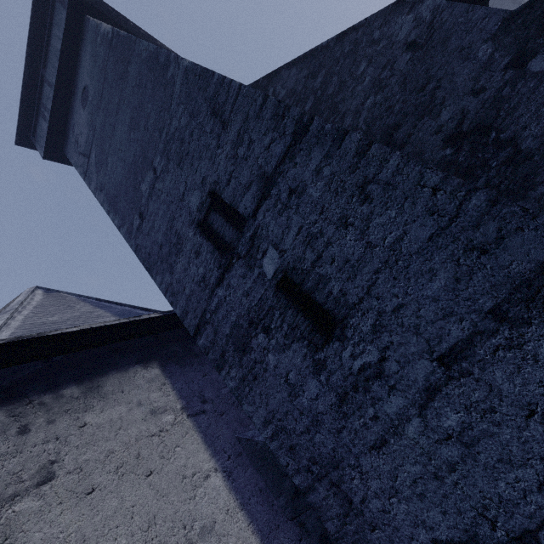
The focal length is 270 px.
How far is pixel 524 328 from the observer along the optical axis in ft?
6.04

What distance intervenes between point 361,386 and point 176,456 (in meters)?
2.58

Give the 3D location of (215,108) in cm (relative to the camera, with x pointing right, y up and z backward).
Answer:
(-76, 221, -367)

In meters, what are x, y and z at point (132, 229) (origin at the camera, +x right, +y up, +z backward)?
(-2.69, 0.83, -5.24)

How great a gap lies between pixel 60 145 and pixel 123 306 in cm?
516

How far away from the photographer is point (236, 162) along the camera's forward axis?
11.3 ft

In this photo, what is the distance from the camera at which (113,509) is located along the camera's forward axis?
2.79 metres

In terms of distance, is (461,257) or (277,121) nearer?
(461,257)

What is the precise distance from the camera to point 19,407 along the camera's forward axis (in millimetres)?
3104

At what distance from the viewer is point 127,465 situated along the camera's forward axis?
10.3 feet

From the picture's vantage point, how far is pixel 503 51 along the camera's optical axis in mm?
3660

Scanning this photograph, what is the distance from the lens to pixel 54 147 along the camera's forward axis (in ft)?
24.4

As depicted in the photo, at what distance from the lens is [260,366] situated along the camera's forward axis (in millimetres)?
3326

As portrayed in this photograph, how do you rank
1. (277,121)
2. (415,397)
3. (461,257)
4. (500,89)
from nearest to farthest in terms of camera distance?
(461,257), (415,397), (277,121), (500,89)

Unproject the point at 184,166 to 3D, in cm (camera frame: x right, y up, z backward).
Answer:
(-134, 161, -414)

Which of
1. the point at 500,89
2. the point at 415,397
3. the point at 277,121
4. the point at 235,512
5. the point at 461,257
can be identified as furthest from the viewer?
the point at 500,89

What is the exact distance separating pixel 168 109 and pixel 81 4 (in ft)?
15.6

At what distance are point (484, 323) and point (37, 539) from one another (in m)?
4.15

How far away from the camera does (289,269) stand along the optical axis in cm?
301

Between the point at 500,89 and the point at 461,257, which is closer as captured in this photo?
the point at 461,257

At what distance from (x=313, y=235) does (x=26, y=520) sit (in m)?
3.76

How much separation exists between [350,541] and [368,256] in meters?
2.81

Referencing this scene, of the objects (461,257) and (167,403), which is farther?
(167,403)
